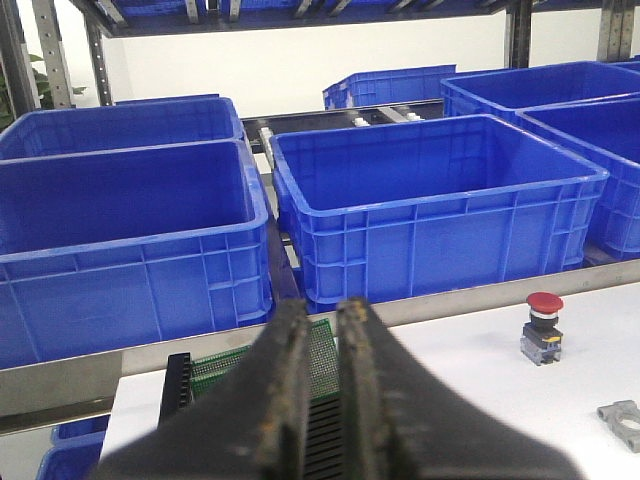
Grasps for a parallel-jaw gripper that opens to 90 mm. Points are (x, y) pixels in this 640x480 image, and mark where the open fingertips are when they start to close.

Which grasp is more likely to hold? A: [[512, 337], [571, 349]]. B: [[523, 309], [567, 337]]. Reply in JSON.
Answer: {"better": "B", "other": "misses"}

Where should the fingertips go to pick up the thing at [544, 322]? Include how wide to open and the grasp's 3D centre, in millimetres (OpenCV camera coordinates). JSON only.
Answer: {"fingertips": [[515, 319], [571, 328]], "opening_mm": 58, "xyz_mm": [254, 121, 566]}

